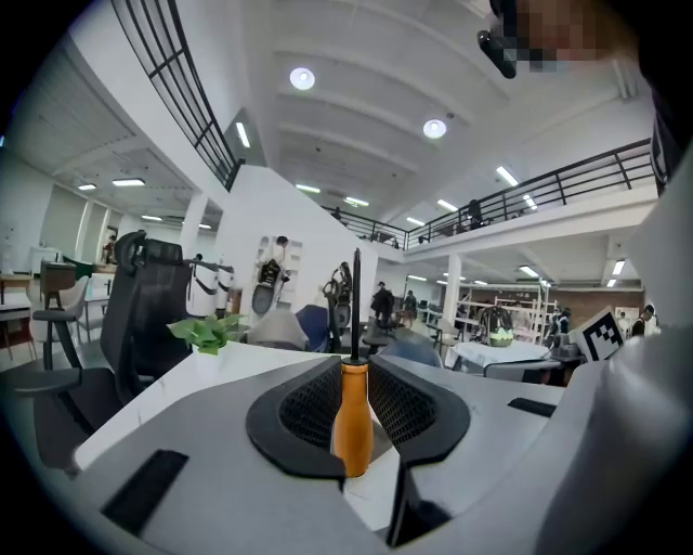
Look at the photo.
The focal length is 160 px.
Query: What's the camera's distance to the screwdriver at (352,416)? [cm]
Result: Depth: 9 cm.
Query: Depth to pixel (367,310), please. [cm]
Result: 393 cm, roughly.
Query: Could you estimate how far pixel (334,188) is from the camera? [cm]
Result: Roughly 703 cm from the viewpoint.
